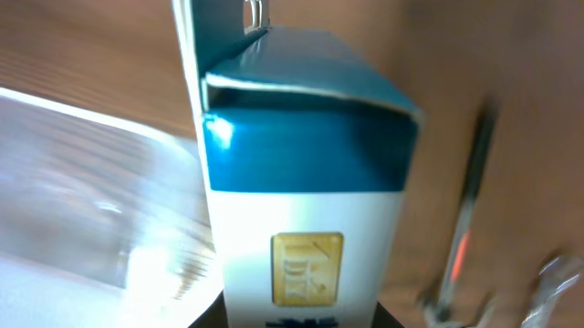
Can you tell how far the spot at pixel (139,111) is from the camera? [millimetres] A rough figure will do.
approximately 268mm
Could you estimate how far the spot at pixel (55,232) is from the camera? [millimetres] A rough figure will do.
approximately 285mm
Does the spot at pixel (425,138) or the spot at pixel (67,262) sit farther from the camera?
the spot at pixel (67,262)
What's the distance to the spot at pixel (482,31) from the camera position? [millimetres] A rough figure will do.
approximately 235mm
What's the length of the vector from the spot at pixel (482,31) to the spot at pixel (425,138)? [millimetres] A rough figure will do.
approximately 96mm
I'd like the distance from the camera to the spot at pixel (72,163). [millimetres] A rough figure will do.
approximately 278mm
